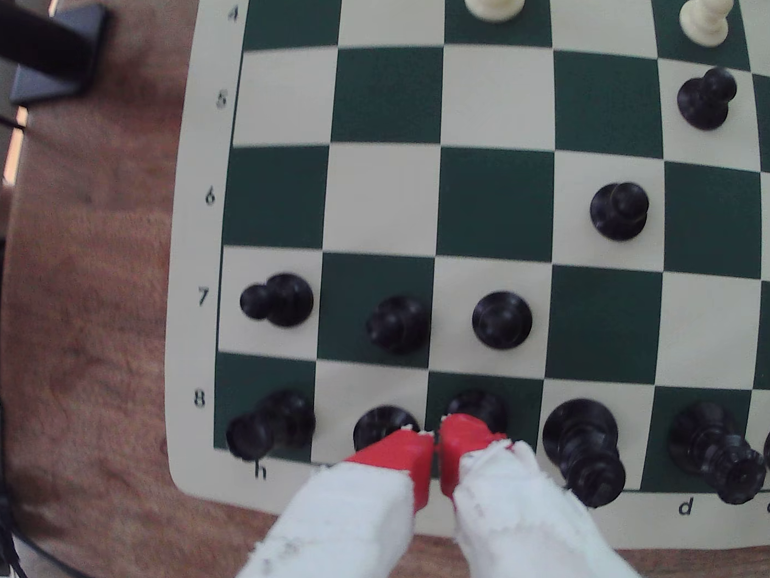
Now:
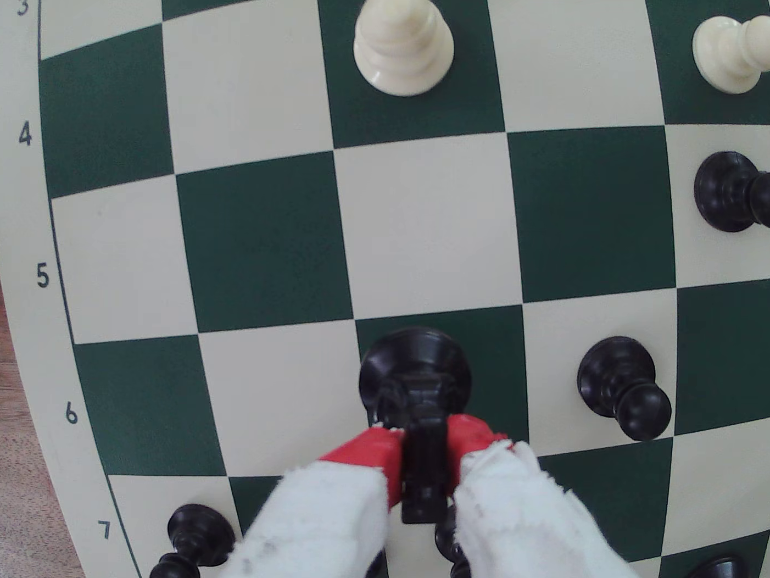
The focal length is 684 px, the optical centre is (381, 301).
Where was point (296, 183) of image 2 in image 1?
[418, 57]
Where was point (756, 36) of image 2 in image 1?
out of view
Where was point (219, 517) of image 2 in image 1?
[308, 289]
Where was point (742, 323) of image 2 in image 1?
[715, 196]
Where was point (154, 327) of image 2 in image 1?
[299, 138]
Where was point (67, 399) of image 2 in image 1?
[212, 188]
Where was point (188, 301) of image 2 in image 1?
[329, 122]
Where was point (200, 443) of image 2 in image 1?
[311, 226]
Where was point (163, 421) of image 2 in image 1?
[287, 207]
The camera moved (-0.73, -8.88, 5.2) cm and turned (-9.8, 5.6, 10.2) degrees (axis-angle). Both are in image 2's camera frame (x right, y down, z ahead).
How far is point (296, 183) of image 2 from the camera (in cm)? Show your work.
Same point in image 1: (418, 57)
Lens distortion: too large to triangulate
Depth ≈ 14.2 cm
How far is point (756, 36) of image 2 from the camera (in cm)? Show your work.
Same point in image 1: out of view, so can't triangulate
Depth ≈ 10.1 cm
